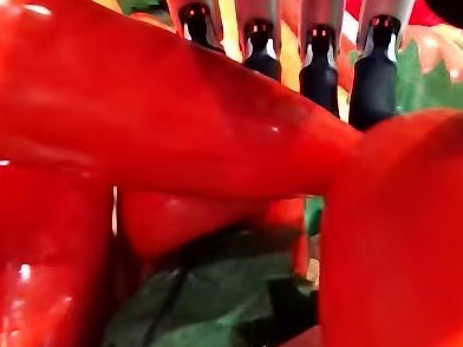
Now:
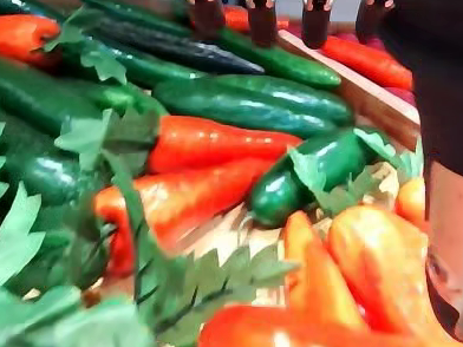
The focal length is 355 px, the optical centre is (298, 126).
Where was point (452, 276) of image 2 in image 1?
moved
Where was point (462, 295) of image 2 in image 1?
moved
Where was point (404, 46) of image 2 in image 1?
on the gripper
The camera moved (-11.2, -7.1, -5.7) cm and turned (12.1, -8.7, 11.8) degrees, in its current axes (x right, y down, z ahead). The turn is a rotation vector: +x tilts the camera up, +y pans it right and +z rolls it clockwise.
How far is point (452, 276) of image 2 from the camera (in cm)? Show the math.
Same point in image 1: it moved, so can't triangulate
Estimated depth ≈ 7.9 cm
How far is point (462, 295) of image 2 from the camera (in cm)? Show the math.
Same point in image 1: it moved, so can't triangulate
Estimated depth ≈ 7.9 cm
